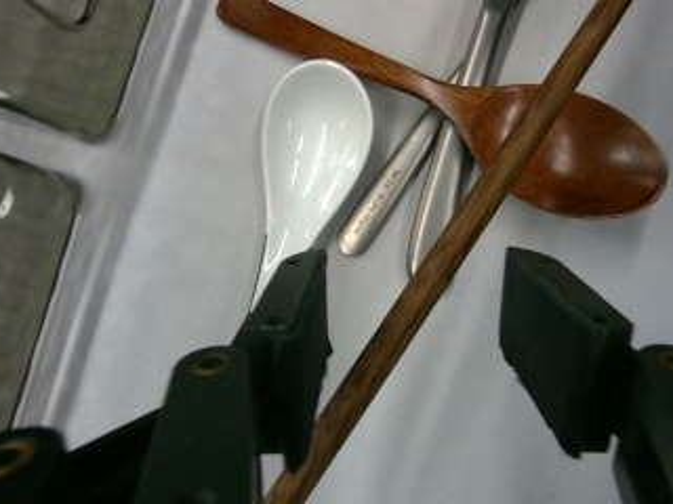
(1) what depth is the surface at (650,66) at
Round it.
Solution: 17 cm
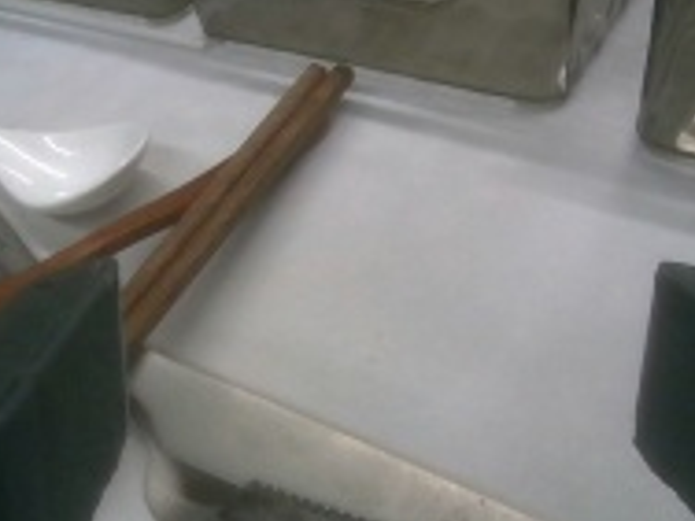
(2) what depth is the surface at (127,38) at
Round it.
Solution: 33 cm
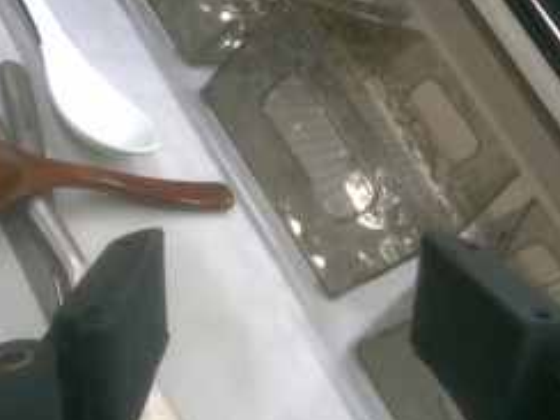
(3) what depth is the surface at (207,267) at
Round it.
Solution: 23 cm
